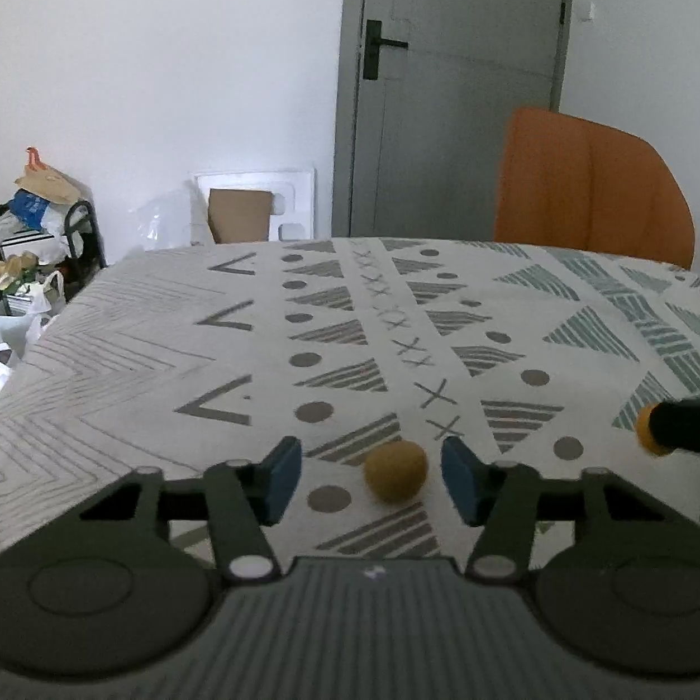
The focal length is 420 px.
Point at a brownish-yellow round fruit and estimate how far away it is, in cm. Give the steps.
Pixel: (394, 468)
Opposite edges: (364, 477), (427, 466)
Apparent size = sqrt((427 - 364)^2 + (477 - 466)^2) = 64 px
Actual size: about 2.7 cm
Depth = focal length * actual size / apparent size = 420 * 2.7 / 64 = 17.7 cm
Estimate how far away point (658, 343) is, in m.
0.282
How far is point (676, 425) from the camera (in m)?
0.128
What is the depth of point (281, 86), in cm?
123.5
